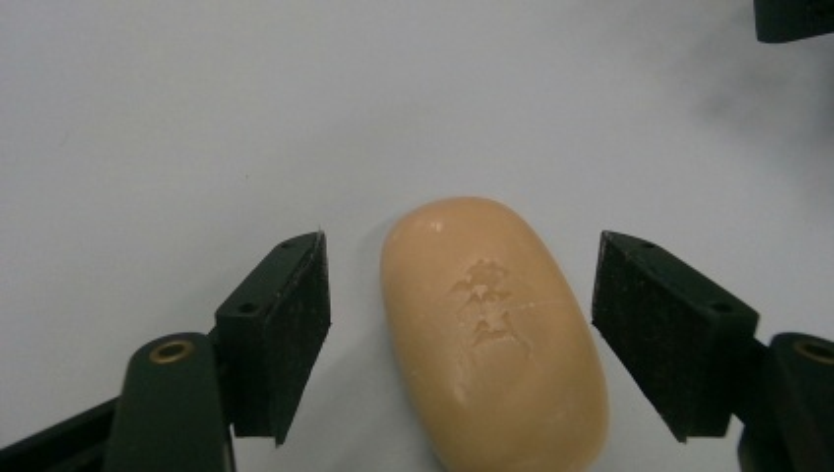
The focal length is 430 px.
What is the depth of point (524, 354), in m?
0.12
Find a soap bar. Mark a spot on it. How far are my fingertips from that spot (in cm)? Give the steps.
Where the fingertips would meet: at (453, 264), depth ~ 11.4 cm
Soap bar: at (496, 353), depth ~ 11.6 cm
Forward = object depth - fingertip depth = 11.6 - 11.4 = 0.2 cm
Right of the fingertips ~ 1.2 cm
Down from the fingertips ~ 2.4 cm
Total distance = sqrt(forward**2 + right**2 + down**2) = sqrt(0.2**2 + 1.2**2 + 2.4**2) = 2.7 cm
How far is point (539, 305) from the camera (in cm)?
12.1
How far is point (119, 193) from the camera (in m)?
0.16
